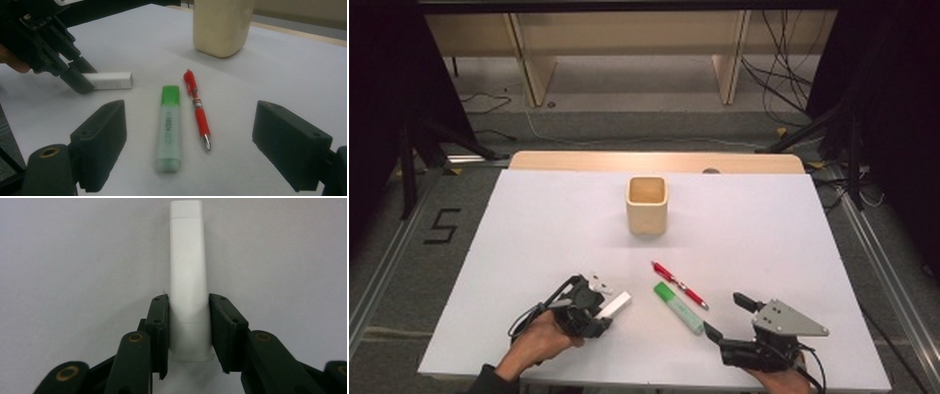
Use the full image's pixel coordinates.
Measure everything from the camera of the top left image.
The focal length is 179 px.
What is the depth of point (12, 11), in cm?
18.1
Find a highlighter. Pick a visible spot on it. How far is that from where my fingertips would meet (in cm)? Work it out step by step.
Where the fingertips would meet: pixel (187, 108), depth ≈ 11.2 cm
Highlighter: pixel (168, 124), depth ≈ 19.4 cm
Forward = object depth - fingertip depth = 19.4 - 11.2 = 8.2 cm
Right of the fingertips ≈ -1.3 cm
Down from the fingertips ≈ 2.2 cm
Distance = sqrt(forward^2 + right^2 + down^2) = sqrt(8.2^2 + (-1.3)^2 + 2.2^2) = 8.6 cm
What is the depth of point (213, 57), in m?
0.332
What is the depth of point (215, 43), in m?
0.309
